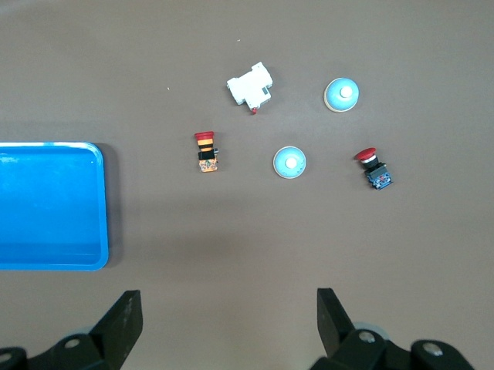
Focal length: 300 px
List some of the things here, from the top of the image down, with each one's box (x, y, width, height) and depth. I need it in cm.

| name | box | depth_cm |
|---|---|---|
| white plastic toy | [227, 62, 45, 52] | 55.4 |
| light blue round lid | [324, 78, 35, 35] | 54.8 |
| orange toy figure | [195, 131, 23, 42] | 57.6 |
| blue plastic tray | [0, 143, 108, 128] | 62.5 |
| light blue round lid | [273, 146, 33, 33] | 56.3 |
| blue toy figure | [356, 148, 36, 42] | 56.7 |

